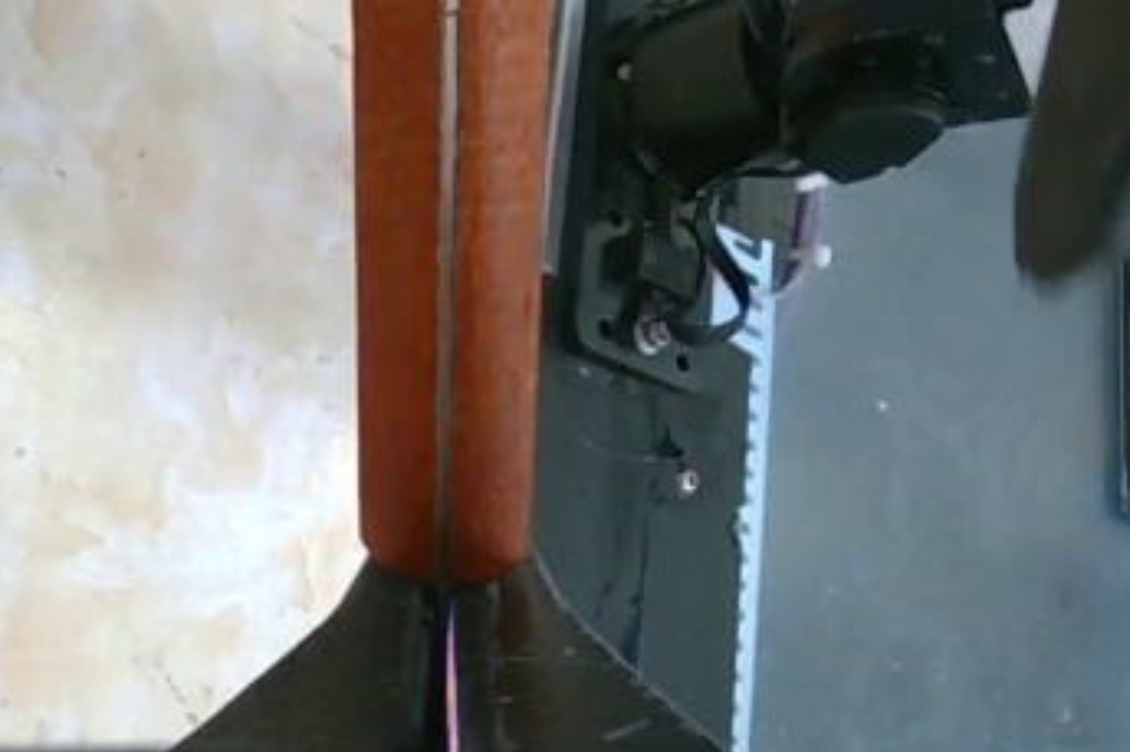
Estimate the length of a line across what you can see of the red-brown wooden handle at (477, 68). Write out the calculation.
True size ≈ 1.4 cm
Edges: (356, 68), (550, 68)
Size in pixels = 550 − 356 = 194 px
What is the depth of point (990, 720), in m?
0.618
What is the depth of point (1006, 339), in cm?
68.5
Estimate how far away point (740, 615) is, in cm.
51.0
